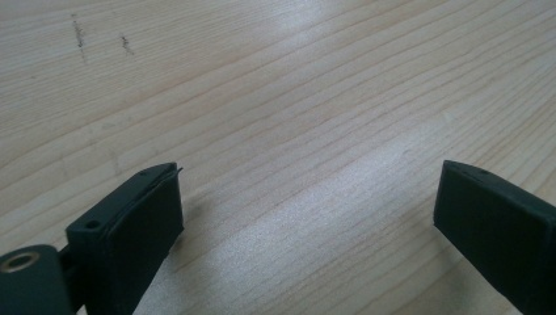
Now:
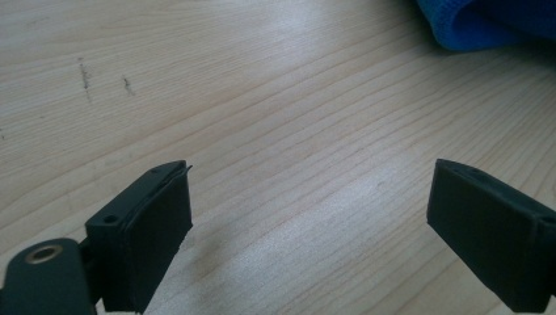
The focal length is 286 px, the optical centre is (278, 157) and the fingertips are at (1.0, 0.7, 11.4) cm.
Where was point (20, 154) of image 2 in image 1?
[9, 116]
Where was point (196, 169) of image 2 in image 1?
[200, 135]
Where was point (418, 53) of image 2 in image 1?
[447, 11]
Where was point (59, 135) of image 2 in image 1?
[52, 97]
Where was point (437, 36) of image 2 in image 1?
out of view
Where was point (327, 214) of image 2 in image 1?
[347, 184]
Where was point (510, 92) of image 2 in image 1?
[555, 52]
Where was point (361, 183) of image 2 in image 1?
[385, 150]
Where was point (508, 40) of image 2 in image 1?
out of view
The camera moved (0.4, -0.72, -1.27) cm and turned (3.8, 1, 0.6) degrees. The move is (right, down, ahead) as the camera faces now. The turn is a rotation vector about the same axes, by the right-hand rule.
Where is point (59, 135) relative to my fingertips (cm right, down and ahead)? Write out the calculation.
Match in image 1: (52, 97)
Lens distortion: small
With the camera's turn undone = (52, 97) rotated by (-3.8, -1, -0.6) degrees = (46, 118)
Shift in y = 118 - 135 = -17 px
Pixels from centre = 118 - 157 = -39 px
Depth = (focal length · move down - pixels from centre · move ahead) / shift = (286 · (-0.72) - (-39) · (-1.27)) / (-17) = (-205.92 - 49.53) / (-17) = -255.45 / (-17) = 15.0 cm
Right of the camera = (x - centre x) · depth / focal length = (59 - 278) · 15.0 / 286 = -11.5 cm
Down from the camera = (y - centre y) · depth / focal length = (135 - 157) · 15.0 / 286 = -1.2 cm
From the fingertips = (right, down, depth) - fingertips = (-11.5, -1.2, 15.0) - (1.0, 0.7, 11.4) = (-12.5, -1.9, 3.6) cm
Between the fingers? no
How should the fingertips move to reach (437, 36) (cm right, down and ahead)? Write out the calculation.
Match in image 1: out of view, so can't triangulate
Depth ≈ 16.1 cm
Right of the camera ≈ 9.1 cm
Down from the camera ≈ -6.9 cm
From the fingertips = (right, down, depth) - fingertips = (9.1, -6.9, 16.1) - (1.0, 0.7, 11.4) = (8.1, -7.6, 4.7) cm
Between the fingers? no
